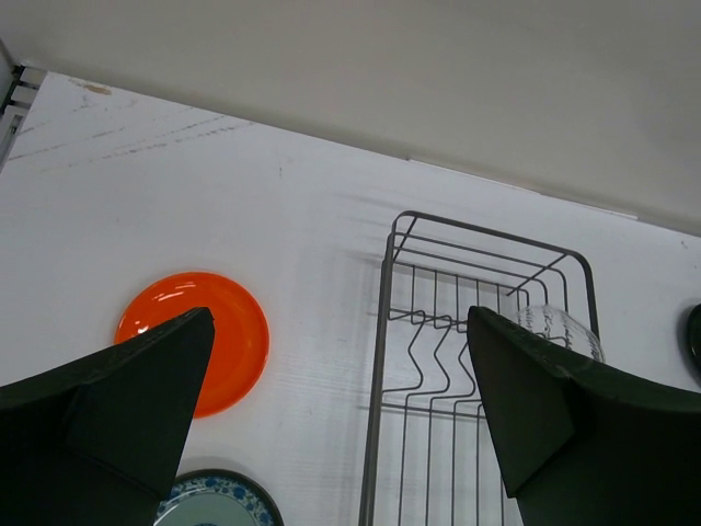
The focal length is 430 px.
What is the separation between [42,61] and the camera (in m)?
0.514

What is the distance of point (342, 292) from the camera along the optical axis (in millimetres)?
524

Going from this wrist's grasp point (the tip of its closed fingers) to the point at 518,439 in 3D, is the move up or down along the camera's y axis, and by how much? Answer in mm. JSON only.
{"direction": "down", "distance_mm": 25}

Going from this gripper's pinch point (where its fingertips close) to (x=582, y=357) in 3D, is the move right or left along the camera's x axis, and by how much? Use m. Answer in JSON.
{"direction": "right", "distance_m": 0.057}

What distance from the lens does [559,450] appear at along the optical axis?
8.2 cm

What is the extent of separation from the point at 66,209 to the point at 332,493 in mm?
418

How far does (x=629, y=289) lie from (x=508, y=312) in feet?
0.765

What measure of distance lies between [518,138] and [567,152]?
80 millimetres

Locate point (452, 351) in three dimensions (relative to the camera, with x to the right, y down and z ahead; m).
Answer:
(0.125, 0.103, 0.538)

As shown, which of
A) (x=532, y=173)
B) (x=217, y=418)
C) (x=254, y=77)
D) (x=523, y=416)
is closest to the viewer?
(x=523, y=416)

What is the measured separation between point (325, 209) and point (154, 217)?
20.4 centimetres

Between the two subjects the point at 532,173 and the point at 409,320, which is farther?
the point at 532,173

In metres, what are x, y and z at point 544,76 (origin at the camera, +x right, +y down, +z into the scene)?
(0.215, -0.217, 0.478)

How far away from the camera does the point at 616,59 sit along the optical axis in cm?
45.0

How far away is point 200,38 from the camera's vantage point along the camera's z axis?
46.7 cm

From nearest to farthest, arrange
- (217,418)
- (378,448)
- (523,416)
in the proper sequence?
1. (523,416)
2. (217,418)
3. (378,448)

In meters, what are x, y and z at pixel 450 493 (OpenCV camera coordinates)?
(0.109, 0.251, 0.476)

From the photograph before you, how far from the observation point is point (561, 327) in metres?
0.476

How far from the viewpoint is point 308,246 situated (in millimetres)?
532

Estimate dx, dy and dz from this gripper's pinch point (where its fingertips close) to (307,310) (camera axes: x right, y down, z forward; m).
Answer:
(-0.048, 0.032, 0.354)

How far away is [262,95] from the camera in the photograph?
0.539m

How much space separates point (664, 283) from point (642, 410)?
780mm

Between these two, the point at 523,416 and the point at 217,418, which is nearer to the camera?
the point at 523,416

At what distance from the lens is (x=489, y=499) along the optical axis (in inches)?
19.16

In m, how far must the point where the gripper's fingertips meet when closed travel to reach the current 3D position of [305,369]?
0.347

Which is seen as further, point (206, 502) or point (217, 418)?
point (217, 418)

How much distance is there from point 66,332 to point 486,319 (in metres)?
0.444
